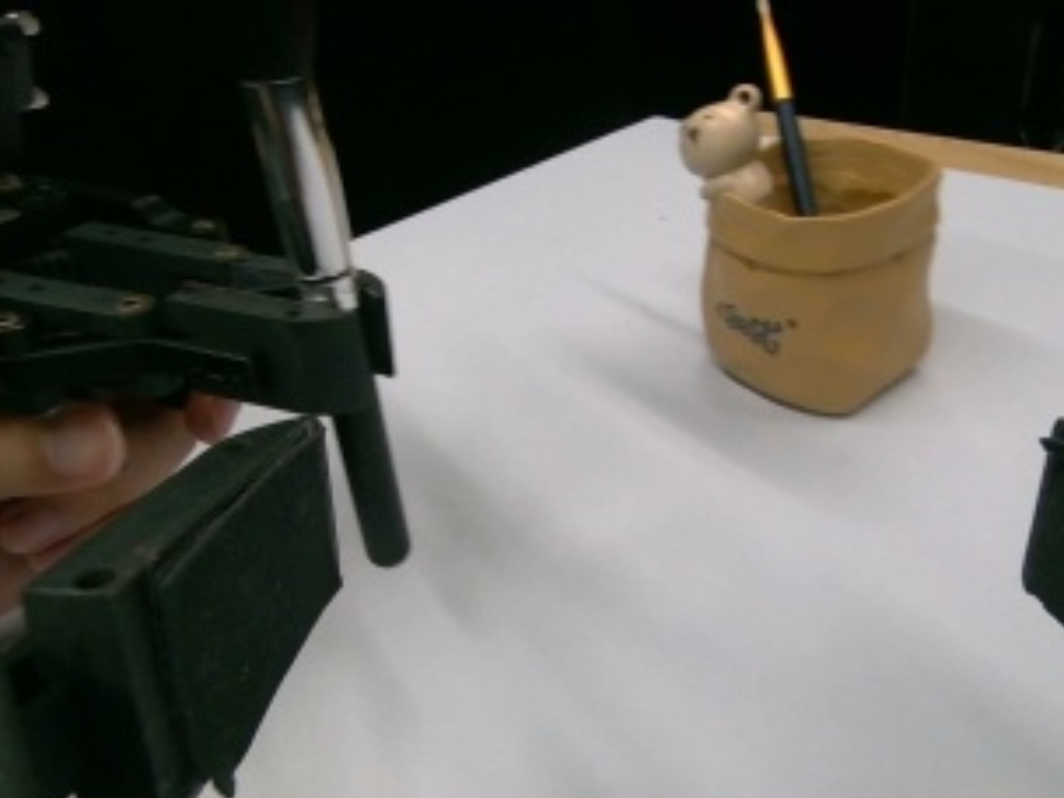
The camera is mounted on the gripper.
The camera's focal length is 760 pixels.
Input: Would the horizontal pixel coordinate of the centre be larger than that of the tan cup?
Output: no
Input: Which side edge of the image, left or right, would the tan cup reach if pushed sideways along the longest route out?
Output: left
